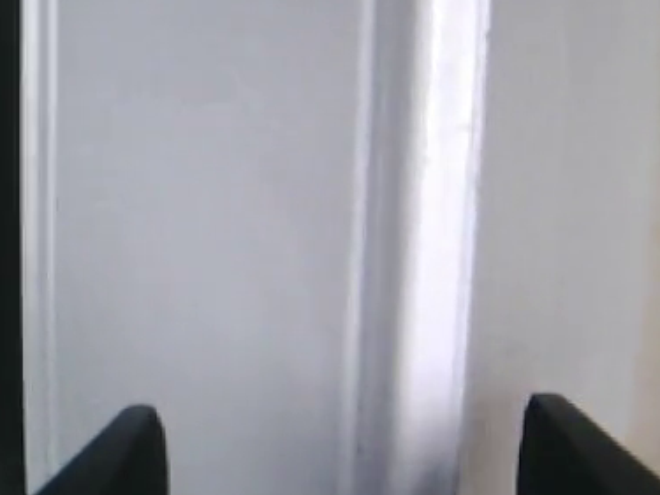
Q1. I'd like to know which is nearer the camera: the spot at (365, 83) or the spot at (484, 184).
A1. the spot at (365, 83)

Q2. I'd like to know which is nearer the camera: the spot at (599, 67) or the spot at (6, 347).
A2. the spot at (599, 67)

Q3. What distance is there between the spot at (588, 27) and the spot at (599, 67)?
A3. 8 mm

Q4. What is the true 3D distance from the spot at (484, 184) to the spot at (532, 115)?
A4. 18 mm

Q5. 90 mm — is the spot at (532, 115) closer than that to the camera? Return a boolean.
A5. false

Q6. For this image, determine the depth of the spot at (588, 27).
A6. 161 mm

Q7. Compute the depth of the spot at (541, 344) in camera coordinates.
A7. 176 mm

